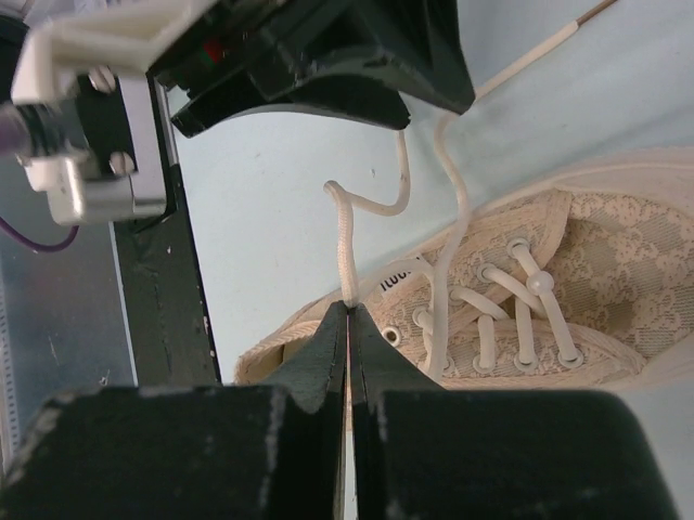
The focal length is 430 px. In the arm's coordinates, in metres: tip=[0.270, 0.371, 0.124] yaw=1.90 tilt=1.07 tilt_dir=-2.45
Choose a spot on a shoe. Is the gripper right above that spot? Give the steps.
Shoe: pixel (607, 271)
Going straight down, the gripper lands at: (398, 306)
Gap right in the picture ≈ 0.077 m
Gap up in the picture ≈ 0.014 m
Picture right, in the arm's axes = (cos(yaw), sin(yaw)) = (cos(1.90), sin(1.90)) = (-0.323, 0.946)
Picture up, in the arm's axes = (-sin(yaw), cos(yaw)) = (-0.946, -0.323)
Move = gap right × picture right + gap up × picture up = 0.077 × (-0.323, 0.946) + 0.014 × (-0.946, -0.323) = (-0.038, 0.068) m
Target = tip + move = (0.270, 0.371) + (-0.038, 0.068) = (0.232, 0.439) m
Distance to move = √((-0.038)² + 0.068²) = 0.078 m
Lined up (within 0.02 m)? 0.078 ≥ 0.02, so no
